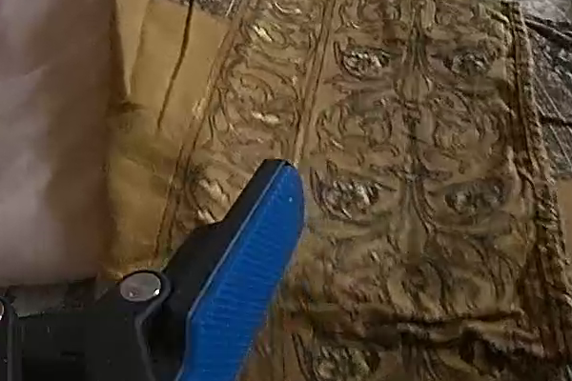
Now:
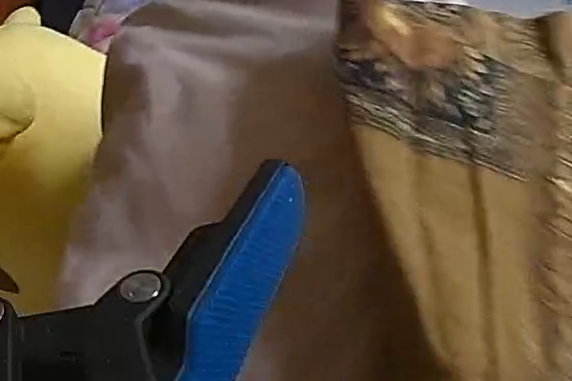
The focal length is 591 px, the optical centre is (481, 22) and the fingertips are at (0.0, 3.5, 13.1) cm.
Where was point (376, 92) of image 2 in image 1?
out of view
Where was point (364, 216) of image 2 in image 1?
[109, 30]
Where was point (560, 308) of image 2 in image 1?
[230, 97]
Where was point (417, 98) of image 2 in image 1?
out of view
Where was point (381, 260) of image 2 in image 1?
[113, 55]
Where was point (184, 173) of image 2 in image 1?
[19, 25]
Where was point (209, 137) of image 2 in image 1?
[38, 3]
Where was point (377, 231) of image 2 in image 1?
[114, 37]
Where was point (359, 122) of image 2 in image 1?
out of view
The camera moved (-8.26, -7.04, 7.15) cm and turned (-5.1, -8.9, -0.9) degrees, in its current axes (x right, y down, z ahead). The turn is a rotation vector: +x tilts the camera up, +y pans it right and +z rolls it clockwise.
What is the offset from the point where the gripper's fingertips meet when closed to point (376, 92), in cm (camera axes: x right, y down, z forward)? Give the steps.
Same point in image 1: out of view, so can't triangulate
Depth: about 16.8 cm
Right of the camera = (x - centre x) * depth / focal length = (376 - 481) * 16.8 / 591 = -3.0 cm
Down from the camera = (y - centre y) * depth / focal length = (92 - 22) * 16.8 / 591 = 2.0 cm
Offset = (right, down, depth) - fingertips = (-3.0, 2.0, 16.8) - (0.0, 3.5, 13.1) = (-3.0, -1.5, 3.7) cm
Would the fingertips close on that exact spot? no
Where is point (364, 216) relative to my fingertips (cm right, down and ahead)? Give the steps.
Same point in image 1: (109, 30)
Lens distortion: large, but it has little effect on this depth
Without the rotation = (109, 30) rotated by (5.1, 8.9, 0.9) degrees = (226, -26)
Disparity in y = -26 - 216 = -242 px
Pixels from centre = -26 - 22 = -48 px
Depth = (focal length * move down - pixels from centre * move ahead) / disparity = (591 * (-7.04) - (-48) * 7.15) / (-242) = (-4160.64 - (-343.2)) / (-242) = -3817.44 / (-242) = 15.8 cm
Right of the camera: about -3.3 cm
Down from the camera: about 5.5 cm
Offset = (right, down, depth) - fingertips = (-3.3, 5.5, 15.8) - (0.0, 3.5, 13.1) = (-3.3, 2.0, 2.7) cm
Would the fingertips close on that exact spot? no
